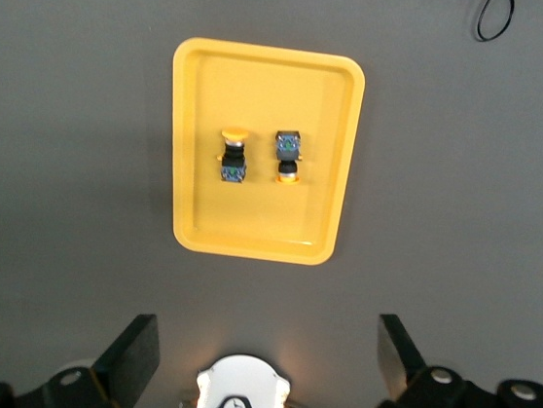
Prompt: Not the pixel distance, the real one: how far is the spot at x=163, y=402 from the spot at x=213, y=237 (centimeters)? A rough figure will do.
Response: 45cm

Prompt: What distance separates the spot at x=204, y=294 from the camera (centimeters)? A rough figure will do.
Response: 72cm

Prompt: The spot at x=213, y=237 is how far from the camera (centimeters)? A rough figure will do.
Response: 65cm

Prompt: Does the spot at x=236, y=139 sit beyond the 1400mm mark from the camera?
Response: No

